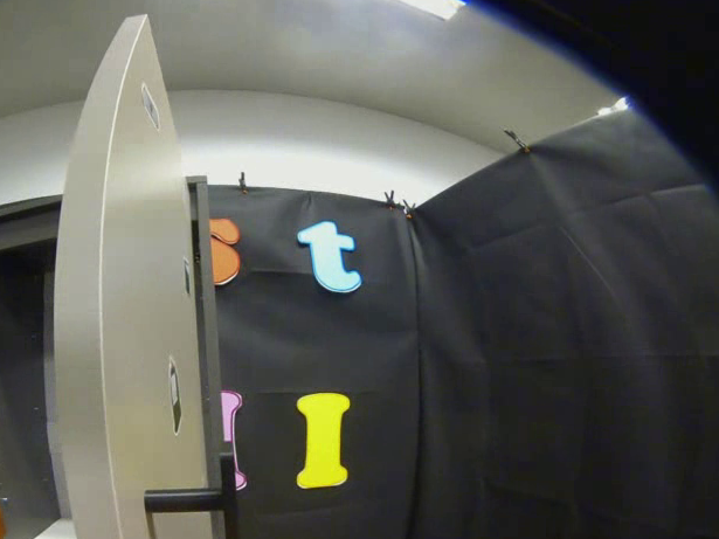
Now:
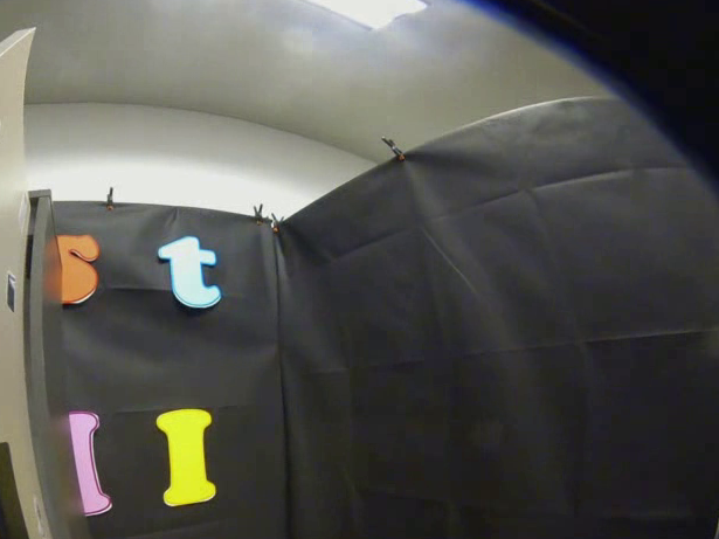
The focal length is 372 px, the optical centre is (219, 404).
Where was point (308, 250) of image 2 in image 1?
[444, 239]
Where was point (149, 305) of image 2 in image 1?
[290, 288]
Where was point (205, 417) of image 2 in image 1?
[344, 402]
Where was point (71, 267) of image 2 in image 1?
[215, 249]
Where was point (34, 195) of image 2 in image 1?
[191, 181]
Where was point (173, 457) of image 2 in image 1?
[310, 440]
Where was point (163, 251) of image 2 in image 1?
[302, 236]
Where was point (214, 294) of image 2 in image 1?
[355, 279]
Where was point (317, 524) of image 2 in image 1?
[440, 517]
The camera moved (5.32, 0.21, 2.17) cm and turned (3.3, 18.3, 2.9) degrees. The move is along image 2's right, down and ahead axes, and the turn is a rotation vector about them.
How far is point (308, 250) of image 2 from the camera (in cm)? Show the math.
In image 1: (444, 239)
Lens distortion: too large to triangulate
Depth by eye ≈ 88.8 cm
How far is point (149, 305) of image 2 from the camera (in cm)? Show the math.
In image 1: (290, 288)
Lens distortion: too large to triangulate
Depth by eye ≈ 87.4 cm
